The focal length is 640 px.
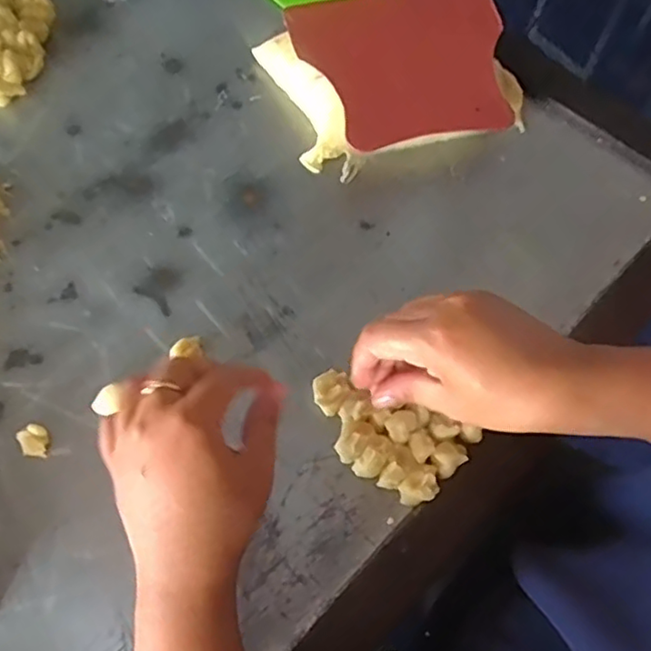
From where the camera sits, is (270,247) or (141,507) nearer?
(141,507)

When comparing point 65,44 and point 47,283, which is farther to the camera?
point 65,44

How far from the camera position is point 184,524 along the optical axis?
31.6 centimetres

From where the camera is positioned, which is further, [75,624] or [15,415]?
[15,415]

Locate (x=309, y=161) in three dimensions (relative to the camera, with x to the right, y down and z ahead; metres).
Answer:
(-0.013, -0.132, 0.523)

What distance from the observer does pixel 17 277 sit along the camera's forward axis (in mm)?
467

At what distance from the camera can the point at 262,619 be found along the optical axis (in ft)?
1.201

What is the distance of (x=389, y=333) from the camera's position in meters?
0.352

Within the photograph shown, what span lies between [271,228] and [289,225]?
0.014m

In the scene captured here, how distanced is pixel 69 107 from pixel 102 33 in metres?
0.085

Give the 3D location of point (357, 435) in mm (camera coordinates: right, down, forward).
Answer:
(20, 70, 400)

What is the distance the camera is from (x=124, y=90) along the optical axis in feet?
1.843

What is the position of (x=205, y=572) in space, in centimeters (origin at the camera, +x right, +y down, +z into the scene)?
(-6.0, 12.3, 31.2)

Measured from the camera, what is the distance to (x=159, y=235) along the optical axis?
1.615ft

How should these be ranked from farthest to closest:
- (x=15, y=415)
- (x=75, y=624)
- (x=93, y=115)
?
(x=93, y=115) → (x=15, y=415) → (x=75, y=624)

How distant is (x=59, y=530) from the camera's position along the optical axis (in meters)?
0.382

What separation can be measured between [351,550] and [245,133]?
346 mm

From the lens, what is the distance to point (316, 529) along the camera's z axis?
1.300 ft

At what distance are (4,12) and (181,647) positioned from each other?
534 mm

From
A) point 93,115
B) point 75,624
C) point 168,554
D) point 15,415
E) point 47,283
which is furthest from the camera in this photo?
point 93,115

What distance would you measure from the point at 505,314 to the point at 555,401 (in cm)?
5.4

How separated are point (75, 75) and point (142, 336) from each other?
260 millimetres

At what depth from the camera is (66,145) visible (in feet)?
1.746
